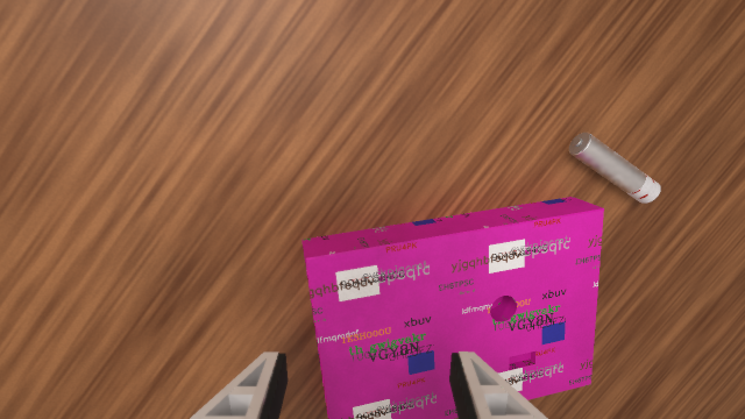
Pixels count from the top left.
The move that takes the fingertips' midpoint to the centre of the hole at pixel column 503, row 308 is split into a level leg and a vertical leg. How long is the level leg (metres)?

0.06 m.

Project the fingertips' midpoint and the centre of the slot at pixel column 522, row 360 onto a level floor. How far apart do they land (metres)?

0.08 m.

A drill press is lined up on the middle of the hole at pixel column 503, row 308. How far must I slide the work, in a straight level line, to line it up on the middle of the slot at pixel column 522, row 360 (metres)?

0.03 m.

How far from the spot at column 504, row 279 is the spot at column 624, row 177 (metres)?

0.07 m.

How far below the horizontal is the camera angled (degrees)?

70°.

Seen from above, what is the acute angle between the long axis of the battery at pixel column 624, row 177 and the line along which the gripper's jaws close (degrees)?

30°.

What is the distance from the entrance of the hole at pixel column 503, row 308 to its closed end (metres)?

0.01 m.

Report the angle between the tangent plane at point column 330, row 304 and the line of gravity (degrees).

90°.

